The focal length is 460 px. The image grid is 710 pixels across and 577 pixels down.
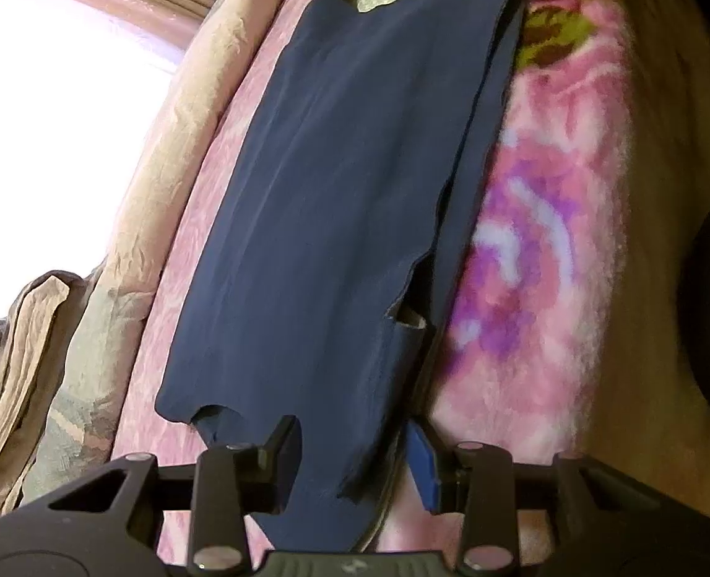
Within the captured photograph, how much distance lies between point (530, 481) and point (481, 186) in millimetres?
111

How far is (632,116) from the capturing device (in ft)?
0.421

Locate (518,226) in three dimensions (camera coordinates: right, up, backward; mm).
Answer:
(54, 21, -146)

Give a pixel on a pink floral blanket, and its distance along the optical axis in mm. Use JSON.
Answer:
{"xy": [536, 266], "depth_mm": 135}

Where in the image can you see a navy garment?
[350, 179]

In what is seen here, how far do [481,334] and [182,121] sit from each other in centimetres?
81.9

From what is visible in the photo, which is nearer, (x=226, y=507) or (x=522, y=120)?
(x=226, y=507)

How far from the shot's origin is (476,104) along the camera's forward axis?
0.578 ft

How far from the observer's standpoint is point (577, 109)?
137 millimetres

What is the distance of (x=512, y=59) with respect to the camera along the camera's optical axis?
0.554 ft

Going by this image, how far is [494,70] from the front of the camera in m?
0.174

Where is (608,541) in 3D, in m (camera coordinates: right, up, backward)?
(0.039, -0.038, -0.055)

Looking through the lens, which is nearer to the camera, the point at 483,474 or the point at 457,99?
the point at 483,474

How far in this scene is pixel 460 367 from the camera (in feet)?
0.481

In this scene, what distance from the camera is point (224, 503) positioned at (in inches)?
3.00

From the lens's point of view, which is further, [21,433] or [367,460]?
[21,433]

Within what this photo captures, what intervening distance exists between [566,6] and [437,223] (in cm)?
11.4

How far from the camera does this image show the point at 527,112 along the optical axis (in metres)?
0.157

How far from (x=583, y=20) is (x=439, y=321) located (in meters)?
0.134
